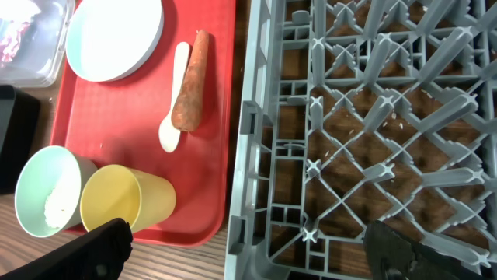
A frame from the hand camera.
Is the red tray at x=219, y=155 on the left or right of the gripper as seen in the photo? The answer is left.
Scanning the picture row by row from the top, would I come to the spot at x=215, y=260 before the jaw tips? No.
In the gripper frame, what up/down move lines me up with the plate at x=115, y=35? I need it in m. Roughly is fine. For the arm to point straight at the plate at x=115, y=35, its up/down shift in the gripper's own frame is 0.06 m up.
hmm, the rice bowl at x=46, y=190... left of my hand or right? Easy: left.
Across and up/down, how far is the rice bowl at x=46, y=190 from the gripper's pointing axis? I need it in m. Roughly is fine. It's 0.29 m to the left and 0.15 m down in the gripper's frame.
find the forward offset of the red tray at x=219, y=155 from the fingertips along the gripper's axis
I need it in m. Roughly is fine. About 0.21 m, forward only.
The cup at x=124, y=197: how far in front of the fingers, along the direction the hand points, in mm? That'd be 171 mm.
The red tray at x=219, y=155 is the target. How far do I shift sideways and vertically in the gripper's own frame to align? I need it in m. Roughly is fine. In the gripper's frame, pointing the fingers straight at the red tray at x=219, y=155 calls for a shift of 0.03 m to the left and 0.08 m down.
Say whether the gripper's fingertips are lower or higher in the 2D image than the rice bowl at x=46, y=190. The gripper's fingertips are lower in the 2D image.
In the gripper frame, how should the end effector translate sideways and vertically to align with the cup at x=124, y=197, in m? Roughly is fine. To line the gripper up with the cup at x=124, y=197 in its own frame, it should move 0.15 m to the left and 0.12 m down.
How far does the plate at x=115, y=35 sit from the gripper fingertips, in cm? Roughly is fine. Around 43 cm, I'd say.
